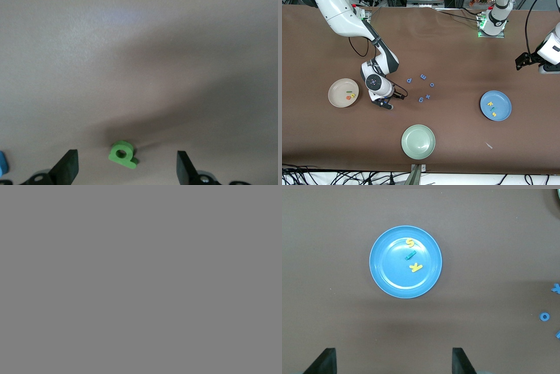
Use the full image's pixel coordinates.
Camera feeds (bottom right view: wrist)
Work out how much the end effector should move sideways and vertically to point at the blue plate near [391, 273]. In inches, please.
Jog 1.4 inches left and 1.6 inches up.
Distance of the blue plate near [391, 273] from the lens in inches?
I'd say 21.8 inches.
